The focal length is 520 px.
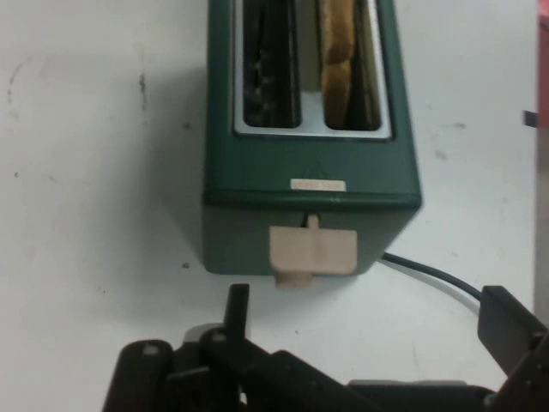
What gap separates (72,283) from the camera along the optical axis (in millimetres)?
408

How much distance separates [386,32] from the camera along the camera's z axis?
32.5cm

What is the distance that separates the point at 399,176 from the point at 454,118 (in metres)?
0.24

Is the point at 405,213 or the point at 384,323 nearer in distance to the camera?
the point at 405,213

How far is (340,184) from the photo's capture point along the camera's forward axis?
0.928 feet

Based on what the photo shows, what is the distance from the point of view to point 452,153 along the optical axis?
1.589ft

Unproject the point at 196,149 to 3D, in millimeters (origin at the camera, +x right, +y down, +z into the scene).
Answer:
(-71, -50, 463)

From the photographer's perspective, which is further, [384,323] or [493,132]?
[493,132]

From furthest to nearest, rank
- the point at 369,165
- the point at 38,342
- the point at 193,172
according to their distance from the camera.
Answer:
the point at 193,172 > the point at 38,342 > the point at 369,165

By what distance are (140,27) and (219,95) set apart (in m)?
0.26

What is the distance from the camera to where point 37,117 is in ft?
1.51

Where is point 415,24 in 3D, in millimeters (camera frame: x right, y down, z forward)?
(145, -187, 541)

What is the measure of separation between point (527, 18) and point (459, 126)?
0.17 metres

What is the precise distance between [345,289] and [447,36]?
29.4 centimetres

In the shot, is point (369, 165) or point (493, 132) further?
point (493, 132)

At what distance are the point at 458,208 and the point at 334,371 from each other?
7.19 inches

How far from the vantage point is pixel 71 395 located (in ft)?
1.24

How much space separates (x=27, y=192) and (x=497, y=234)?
401 millimetres

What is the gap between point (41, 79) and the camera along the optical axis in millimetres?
476

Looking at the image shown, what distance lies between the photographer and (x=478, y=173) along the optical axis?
0.48m

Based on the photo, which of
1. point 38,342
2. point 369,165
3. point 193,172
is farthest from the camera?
point 193,172

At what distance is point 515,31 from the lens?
0.55 metres

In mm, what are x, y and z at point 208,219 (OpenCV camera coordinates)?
(-38, 8, 300)
